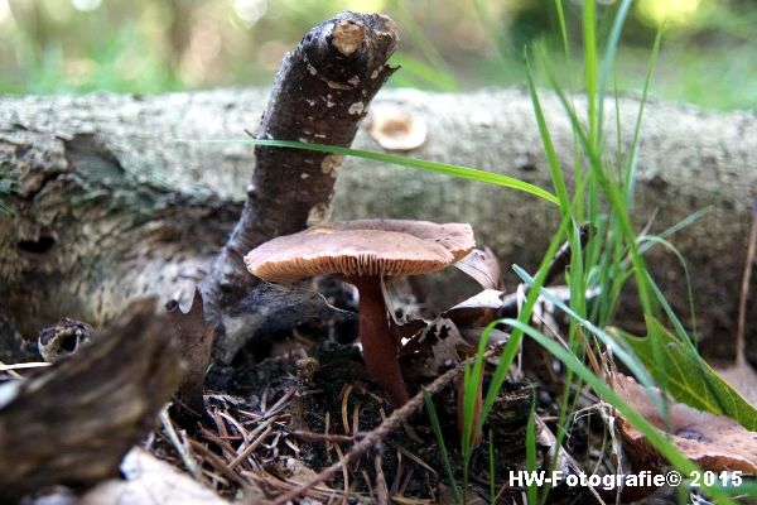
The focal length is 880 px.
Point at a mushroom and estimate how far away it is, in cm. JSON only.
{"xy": [366, 273], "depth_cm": 22.4}
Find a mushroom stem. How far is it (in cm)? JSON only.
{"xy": [379, 340], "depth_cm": 22.8}
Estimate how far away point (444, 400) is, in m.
0.229
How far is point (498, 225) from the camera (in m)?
0.338
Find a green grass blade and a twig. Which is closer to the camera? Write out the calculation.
Green grass blade: pixel (410, 162), depth ≈ 20.5 cm
Twig: pixel (746, 291), depth ≈ 33.0 cm
Compare the depths: 20.5 < 33.0
Closer: green grass blade
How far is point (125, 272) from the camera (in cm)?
29.3
